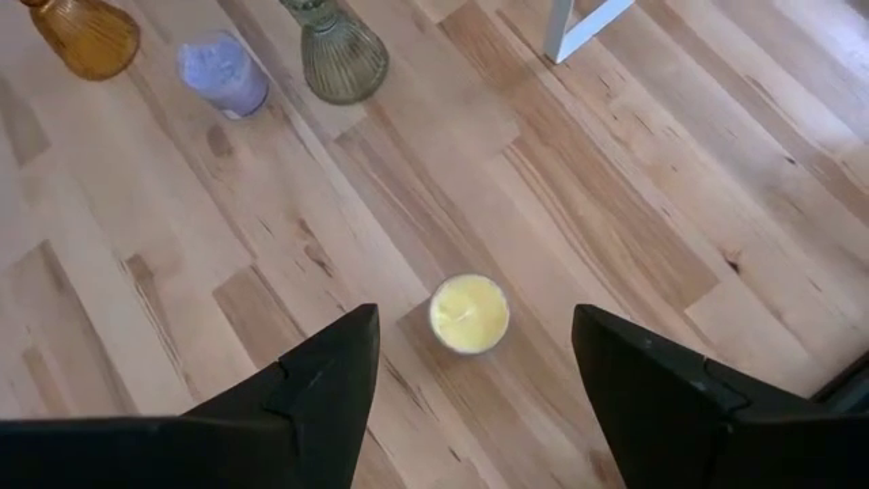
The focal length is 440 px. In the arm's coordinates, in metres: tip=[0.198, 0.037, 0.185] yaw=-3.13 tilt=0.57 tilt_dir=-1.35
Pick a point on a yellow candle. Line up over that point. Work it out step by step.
Yellow candle: pixel (469, 311)
Going straight down, the gripper lands at: (496, 330)
Offset right in the picture ≈ -0.017 m
Offset up in the picture ≈ 0.012 m
Picture right, in the arm's axes = (cos(yaw), sin(yaw)) = (cos(-3.13), sin(-3.13)) = (-1.000, -0.012)
Picture up, in the arm's axes = (-sin(yaw), cos(yaw)) = (0.012, -1.000)
Move = offset right × picture right + offset up × picture up = -0.017 × (-1.000, -0.012) + 0.012 × (0.012, -1.000) = (0.017, -0.012) m
Goal = tip + move = (0.198, 0.037) + (0.017, -0.012) = (0.215, 0.025) m
Length of the move = √(0.017² + (-0.012)²) = 0.021 m
Lined up already (within 0.02 m)? 0.021 ≥ 0.02, so no
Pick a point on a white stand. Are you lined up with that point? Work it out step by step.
White stand: pixel (580, 33)
Going straight down, the gripper lands at: (496, 330)
Offset right in the picture ≈ 0.069 m
Offset up in the picture ≈ 0.230 m
Picture right, in the arm's axes = (cos(yaw), sin(yaw)) = (cos(-3.13), sin(-3.13)) = (-1.000, -0.012)
Picture up, in the arm's axes = (-sin(yaw), cos(yaw)) = (0.012, -1.000)
Move = offset right × picture right + offset up × picture up = 0.069 × (-1.000, -0.012) + 0.230 × (0.012, -1.000) = (-0.066, -0.231) m
Goal = tip + move = (0.198, 0.037) + (-0.066, -0.231) = (0.132, -0.194) m
Length of the move = √((-0.066)² + (-0.231)²) = 0.240 m
Lined up (within 0.02 m)? 0.240 ≥ 0.02, so no
